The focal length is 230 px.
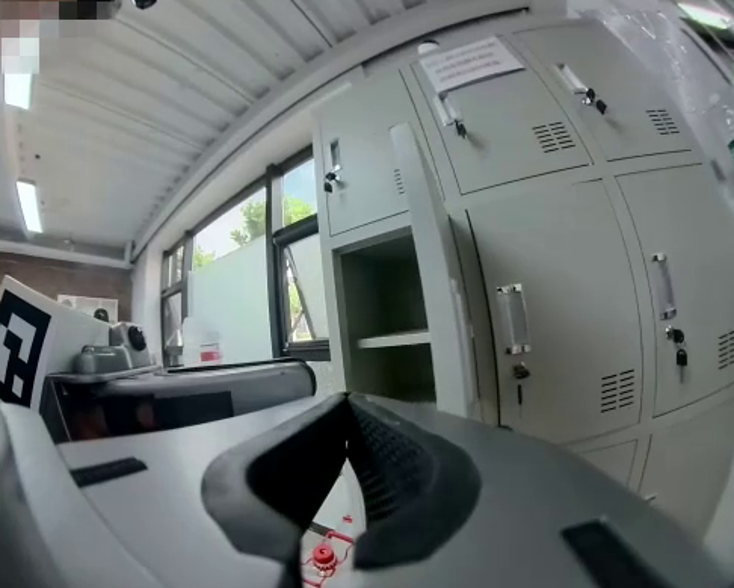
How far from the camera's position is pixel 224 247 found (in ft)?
6.594

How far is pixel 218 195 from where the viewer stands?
1.851 m

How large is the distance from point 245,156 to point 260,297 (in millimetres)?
1146

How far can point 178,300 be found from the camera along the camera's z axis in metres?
2.375

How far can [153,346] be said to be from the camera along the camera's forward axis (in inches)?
92.28

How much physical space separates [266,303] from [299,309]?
0.284 m

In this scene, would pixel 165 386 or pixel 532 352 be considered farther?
pixel 532 352

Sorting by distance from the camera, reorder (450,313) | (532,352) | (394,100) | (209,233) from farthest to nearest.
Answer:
1. (209,233)
2. (394,100)
3. (532,352)
4. (450,313)

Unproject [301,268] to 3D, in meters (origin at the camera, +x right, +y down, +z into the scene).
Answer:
(-0.478, -0.185, 1.603)

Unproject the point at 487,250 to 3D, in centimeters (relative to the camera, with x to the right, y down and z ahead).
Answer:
(20.3, -7.1, 35.7)

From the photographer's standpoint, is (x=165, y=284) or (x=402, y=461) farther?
(x=165, y=284)

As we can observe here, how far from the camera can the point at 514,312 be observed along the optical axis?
1.085 ft

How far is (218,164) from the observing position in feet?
5.144

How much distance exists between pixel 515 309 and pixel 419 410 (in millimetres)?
316

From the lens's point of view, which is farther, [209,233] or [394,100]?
[209,233]

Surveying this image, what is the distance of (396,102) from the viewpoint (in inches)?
17.39

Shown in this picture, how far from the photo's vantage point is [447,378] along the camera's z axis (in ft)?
0.490

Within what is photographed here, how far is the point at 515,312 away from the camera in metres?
0.330

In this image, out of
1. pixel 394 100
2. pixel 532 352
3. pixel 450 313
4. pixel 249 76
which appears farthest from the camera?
pixel 249 76

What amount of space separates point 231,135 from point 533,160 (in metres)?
1.976

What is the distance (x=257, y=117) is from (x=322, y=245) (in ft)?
4.993

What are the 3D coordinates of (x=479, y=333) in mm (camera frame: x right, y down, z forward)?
(186, 66, 358)

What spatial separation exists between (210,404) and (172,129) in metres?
2.346
